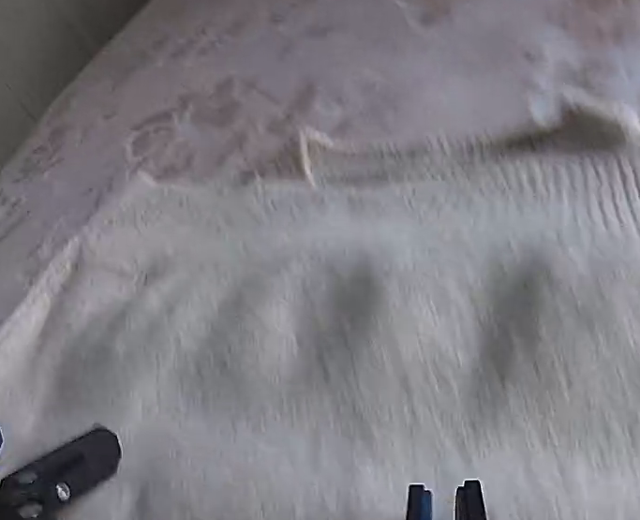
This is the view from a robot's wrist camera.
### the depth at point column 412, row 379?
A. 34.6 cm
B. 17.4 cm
B. 17.4 cm

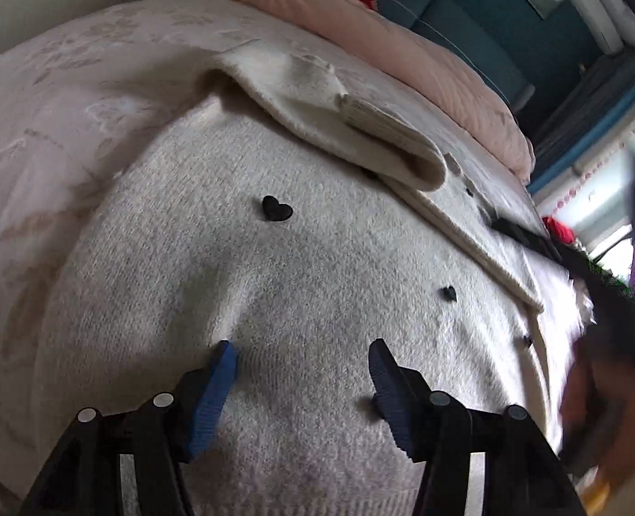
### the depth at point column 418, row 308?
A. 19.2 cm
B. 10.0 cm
A. 19.2 cm

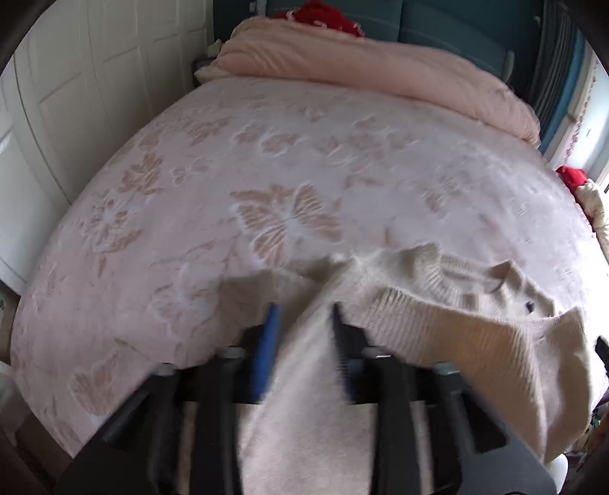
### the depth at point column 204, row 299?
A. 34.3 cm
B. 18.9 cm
B. 18.9 cm

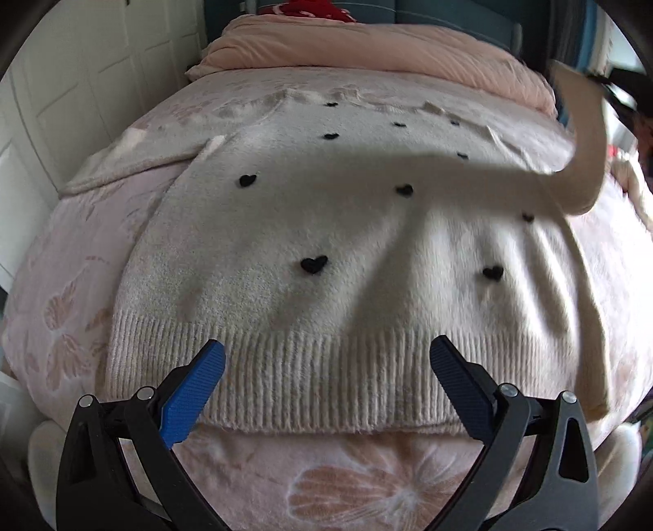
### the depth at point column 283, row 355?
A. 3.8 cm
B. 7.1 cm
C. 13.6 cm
C. 13.6 cm

